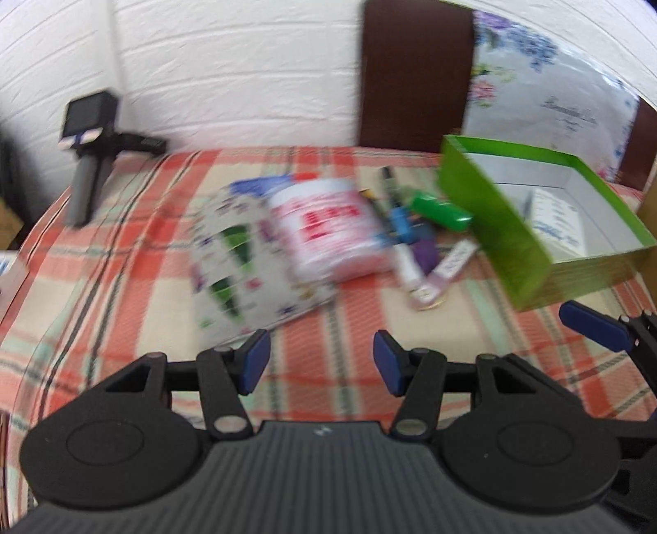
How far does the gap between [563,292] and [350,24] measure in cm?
41.0

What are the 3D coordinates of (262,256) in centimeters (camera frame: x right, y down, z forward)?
(-4.2, -0.7, 22.0)

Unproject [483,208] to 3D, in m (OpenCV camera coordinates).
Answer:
(0.160, -0.056, 0.269)

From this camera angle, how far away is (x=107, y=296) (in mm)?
232

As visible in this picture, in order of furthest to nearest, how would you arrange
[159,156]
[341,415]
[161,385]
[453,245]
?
[159,156]
[453,245]
[341,415]
[161,385]

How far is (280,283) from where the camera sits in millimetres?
215

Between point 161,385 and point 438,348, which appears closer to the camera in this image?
point 161,385

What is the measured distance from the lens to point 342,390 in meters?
0.191

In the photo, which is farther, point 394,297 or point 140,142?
point 140,142

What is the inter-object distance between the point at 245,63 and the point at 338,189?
0.264 metres

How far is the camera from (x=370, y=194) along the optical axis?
0.337 meters

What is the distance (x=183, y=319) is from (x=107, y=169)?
0.966 feet

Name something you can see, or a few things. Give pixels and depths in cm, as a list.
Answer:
- patterned white packet (242,263): 21.4 cm
- floral pillow (546,95): 34.9 cm
- plaid bedspread (122,287): 23.7 cm
- pink-and-white wipes pack (332,229): 23.2 cm
- lilac tube (447,267): 24.6 cm
- white leaflet (558,224): 26.5 cm

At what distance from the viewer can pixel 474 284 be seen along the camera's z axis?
0.251 meters

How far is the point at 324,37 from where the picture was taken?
1.099 feet

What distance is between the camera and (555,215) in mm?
274

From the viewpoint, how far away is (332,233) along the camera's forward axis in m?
0.230

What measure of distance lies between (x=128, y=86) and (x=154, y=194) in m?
0.209
